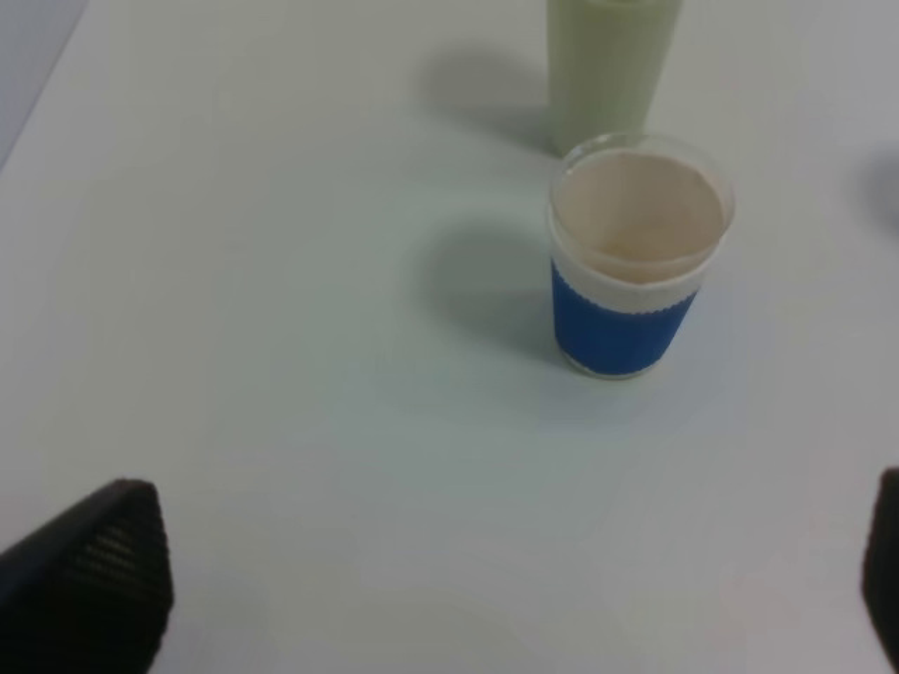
### If one sentence says the bottle at (607, 42) is not left of centre and another says the bottle at (607, 42) is not right of centre, which sentence is wrong, the second or the first? Answer in JSON.
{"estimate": "the second"}

### Going by the picture, should the blue-sleeved cup be shifted right or left to make it less off-centre? Answer in JSON.
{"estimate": "left"}

